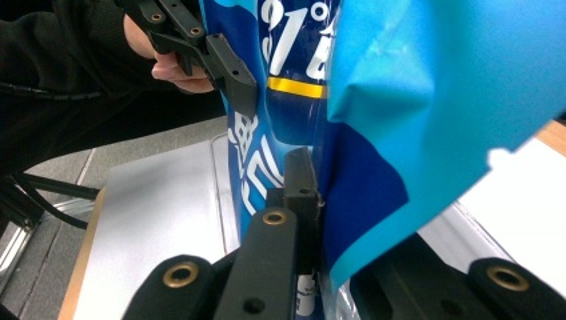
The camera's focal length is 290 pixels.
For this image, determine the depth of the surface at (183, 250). 29.0 cm
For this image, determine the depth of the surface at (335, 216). 7.1 cm
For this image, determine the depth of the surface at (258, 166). 15.0 cm
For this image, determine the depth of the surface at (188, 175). 36.7 cm
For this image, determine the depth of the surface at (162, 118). 120.0 cm
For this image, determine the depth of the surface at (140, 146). 148.8 cm
